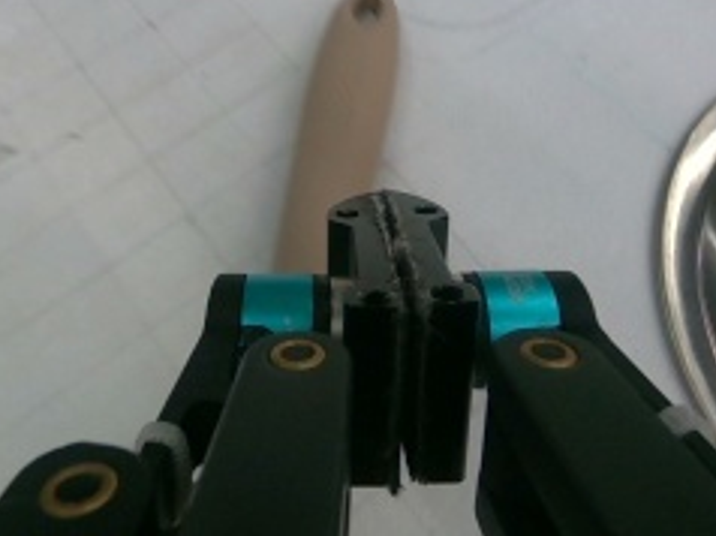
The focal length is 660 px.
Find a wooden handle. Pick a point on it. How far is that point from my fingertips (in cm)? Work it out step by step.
Where the fingertips would meet: at (364, 263), depth ≈ 11.2 cm
Wooden handle: at (353, 70), depth ≈ 17.2 cm
Ahead = object depth - fingertip depth = 17.2 - 11.2 = 6.0 cm
Right of the fingertips ≈ 0.2 cm
Down from the fingertips ≈ -4.7 cm
Distance = √(ahead² + right² + down²) = √(6.0² + 0.2² + (-4.7)²) = 7.6 cm
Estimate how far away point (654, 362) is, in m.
0.14
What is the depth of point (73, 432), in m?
0.14
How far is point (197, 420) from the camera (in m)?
0.07
